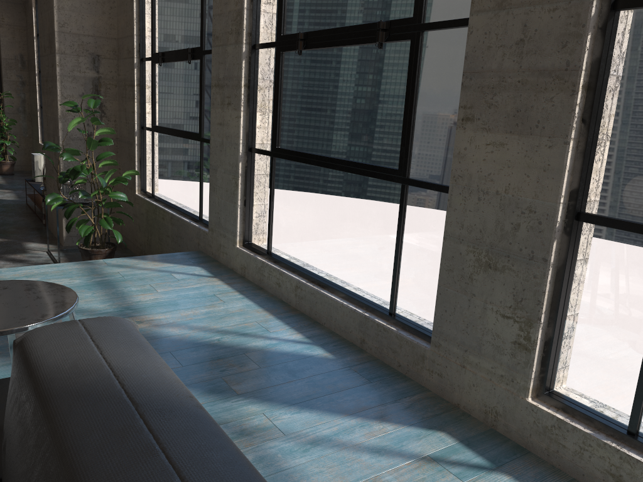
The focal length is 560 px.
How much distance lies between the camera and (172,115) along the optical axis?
15.3ft

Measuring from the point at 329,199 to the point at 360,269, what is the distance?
42 cm

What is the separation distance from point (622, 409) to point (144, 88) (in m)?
4.77

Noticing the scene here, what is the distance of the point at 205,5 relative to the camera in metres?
3.96

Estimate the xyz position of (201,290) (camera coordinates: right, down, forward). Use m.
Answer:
(-0.71, 0.29, 3.30)

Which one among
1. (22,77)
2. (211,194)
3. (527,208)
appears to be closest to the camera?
(527,208)

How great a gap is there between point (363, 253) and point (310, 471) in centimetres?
119

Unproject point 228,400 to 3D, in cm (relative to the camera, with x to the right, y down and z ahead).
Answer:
(-35, 60, 209)

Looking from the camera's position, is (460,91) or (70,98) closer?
(460,91)

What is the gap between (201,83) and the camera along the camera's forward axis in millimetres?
4101

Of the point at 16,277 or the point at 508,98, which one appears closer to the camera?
the point at 508,98

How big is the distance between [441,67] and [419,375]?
49.2 inches

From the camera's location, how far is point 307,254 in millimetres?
3092

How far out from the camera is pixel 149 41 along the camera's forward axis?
499cm

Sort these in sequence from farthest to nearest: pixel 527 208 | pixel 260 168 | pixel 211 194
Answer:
1. pixel 211 194
2. pixel 260 168
3. pixel 527 208

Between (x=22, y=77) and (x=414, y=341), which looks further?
(x=22, y=77)

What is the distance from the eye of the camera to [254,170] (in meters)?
3.53

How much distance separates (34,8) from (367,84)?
945 centimetres

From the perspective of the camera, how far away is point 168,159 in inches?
190

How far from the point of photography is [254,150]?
11.5ft

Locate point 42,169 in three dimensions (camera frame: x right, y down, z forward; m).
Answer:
(-3.71, -0.96, 7.41)

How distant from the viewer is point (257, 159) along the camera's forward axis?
3496 mm

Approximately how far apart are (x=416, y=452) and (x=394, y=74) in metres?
1.53
